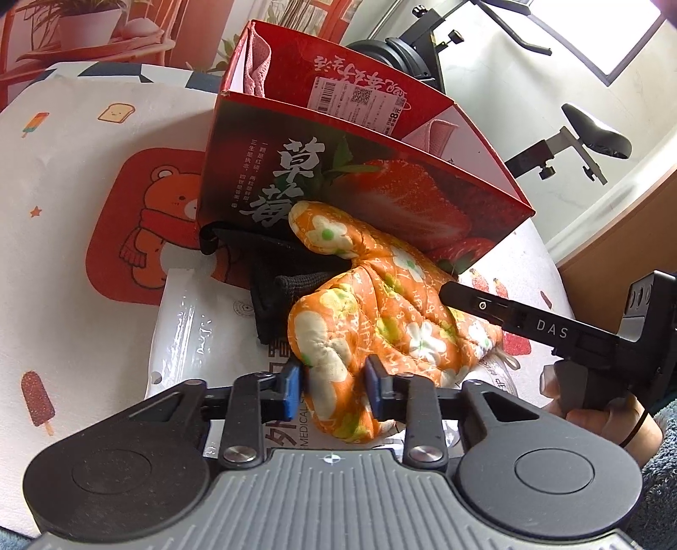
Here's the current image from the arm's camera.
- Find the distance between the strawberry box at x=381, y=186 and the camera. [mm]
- 228 mm
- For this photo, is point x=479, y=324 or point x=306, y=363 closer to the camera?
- Point x=306, y=363
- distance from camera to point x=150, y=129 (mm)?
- 281 mm
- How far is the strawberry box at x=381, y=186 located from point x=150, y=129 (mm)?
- 268 mm
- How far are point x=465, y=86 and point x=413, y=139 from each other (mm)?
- 956 mm
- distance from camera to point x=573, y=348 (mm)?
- 153 mm
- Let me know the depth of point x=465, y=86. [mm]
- 1025 mm
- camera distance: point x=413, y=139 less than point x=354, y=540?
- Nope
